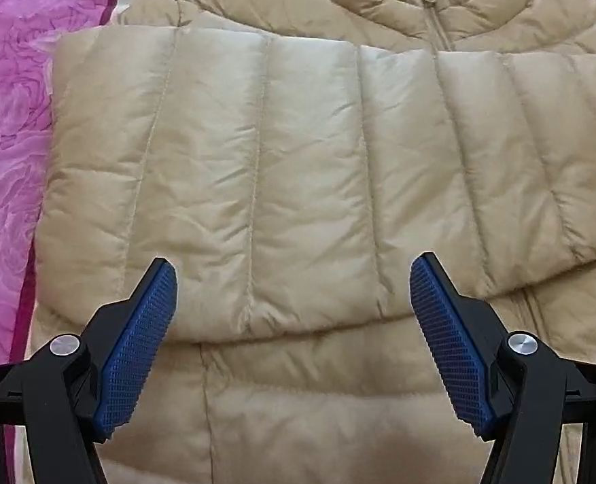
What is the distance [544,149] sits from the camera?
17.8cm

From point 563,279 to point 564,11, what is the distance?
0.208m

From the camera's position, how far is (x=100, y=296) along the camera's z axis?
0.482 feet

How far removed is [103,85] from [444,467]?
222mm

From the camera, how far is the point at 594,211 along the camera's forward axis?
0.164m

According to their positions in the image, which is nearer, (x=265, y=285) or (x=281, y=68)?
(x=265, y=285)

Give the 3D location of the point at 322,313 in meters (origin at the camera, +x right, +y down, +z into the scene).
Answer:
(0.009, 0.027, 0.152)

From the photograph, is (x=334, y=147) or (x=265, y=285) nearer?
(x=265, y=285)

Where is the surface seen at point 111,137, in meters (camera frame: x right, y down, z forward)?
(-0.083, -0.043, 0.166)

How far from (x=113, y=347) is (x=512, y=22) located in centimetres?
29.7

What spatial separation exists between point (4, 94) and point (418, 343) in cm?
29.5

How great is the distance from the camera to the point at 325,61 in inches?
7.82

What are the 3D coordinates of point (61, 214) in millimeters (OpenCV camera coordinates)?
(-100, -8, 155)

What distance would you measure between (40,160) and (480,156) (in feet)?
0.781

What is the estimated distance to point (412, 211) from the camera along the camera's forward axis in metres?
0.164

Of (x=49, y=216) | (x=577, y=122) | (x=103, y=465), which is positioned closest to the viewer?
(x=103, y=465)

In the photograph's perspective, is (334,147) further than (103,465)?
Yes

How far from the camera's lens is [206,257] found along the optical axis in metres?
0.154

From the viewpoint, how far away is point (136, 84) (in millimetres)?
178

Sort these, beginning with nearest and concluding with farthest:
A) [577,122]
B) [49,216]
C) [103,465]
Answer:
[103,465], [49,216], [577,122]

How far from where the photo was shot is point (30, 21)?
0.254m

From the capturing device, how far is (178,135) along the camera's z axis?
17.1 centimetres

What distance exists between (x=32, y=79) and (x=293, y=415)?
0.265 metres
